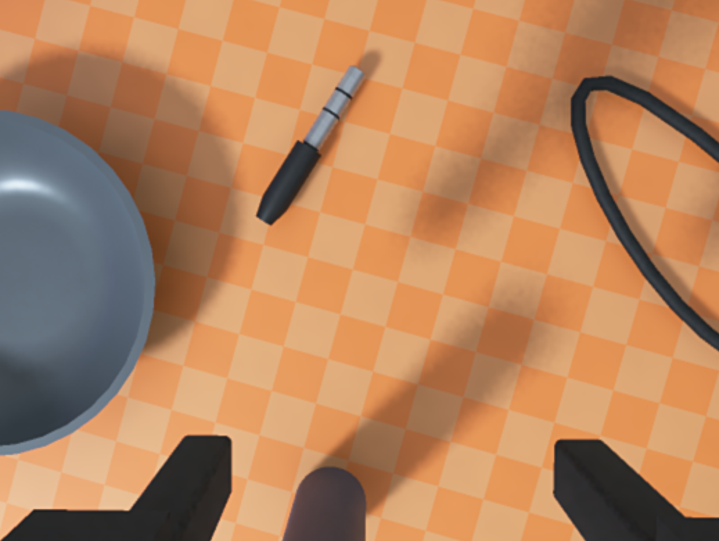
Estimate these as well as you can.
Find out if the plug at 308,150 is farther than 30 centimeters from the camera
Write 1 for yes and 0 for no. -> 0
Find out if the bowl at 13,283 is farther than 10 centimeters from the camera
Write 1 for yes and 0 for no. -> 1
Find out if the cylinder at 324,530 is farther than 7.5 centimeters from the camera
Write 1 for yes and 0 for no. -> 1
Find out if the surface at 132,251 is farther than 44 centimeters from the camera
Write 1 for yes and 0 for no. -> 0
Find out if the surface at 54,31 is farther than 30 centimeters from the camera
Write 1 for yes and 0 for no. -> 0
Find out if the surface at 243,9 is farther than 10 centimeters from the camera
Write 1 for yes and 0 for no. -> 1
